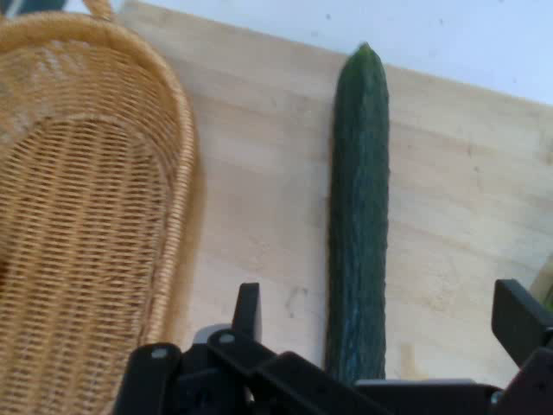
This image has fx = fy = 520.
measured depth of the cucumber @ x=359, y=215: 32.5 cm
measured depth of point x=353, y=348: 30.1 cm
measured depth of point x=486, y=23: 40.7 cm
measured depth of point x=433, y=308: 33.0 cm
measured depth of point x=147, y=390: 10.7 cm
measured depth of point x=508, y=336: 15.9 cm
